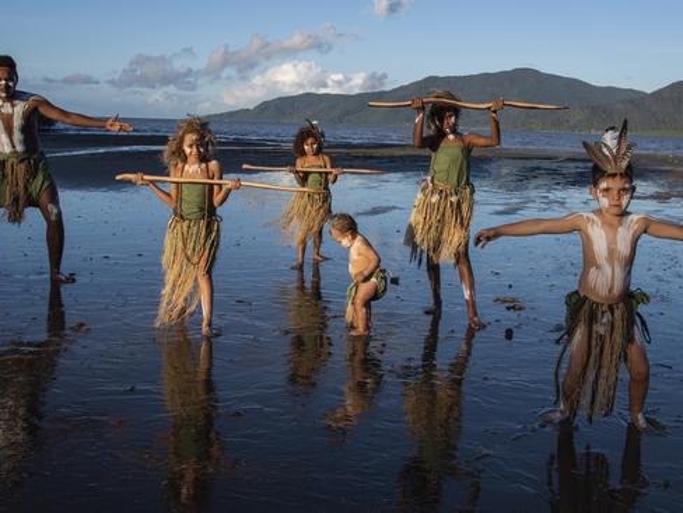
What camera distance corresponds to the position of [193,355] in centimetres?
573

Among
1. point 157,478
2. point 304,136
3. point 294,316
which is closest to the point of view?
point 157,478

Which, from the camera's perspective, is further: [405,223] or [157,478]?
[405,223]

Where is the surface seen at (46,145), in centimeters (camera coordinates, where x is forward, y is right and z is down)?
(3523, -1264, -477)

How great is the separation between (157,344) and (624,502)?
351 cm

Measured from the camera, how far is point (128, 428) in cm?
434

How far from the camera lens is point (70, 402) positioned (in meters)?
4.69

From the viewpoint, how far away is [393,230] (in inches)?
498

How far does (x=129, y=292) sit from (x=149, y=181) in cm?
151

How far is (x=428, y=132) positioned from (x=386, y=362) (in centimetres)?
276

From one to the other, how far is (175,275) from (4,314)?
143 centimetres

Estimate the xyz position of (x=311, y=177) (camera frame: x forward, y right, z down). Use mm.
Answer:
(10187, -374, -986)

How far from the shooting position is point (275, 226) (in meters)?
12.2

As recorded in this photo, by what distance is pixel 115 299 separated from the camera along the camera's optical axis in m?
7.29

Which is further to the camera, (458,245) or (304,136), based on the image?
(304,136)

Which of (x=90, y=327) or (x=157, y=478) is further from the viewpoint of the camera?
(x=90, y=327)

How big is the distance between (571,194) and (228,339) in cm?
1594

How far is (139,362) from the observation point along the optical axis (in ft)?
18.1

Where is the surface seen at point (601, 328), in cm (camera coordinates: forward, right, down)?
(449, 143, 40)

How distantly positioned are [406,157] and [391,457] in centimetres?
3339

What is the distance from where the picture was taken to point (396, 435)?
4359 millimetres

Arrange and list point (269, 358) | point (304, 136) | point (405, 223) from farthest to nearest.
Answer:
point (405, 223) > point (304, 136) > point (269, 358)

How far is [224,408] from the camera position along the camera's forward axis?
15.4 ft
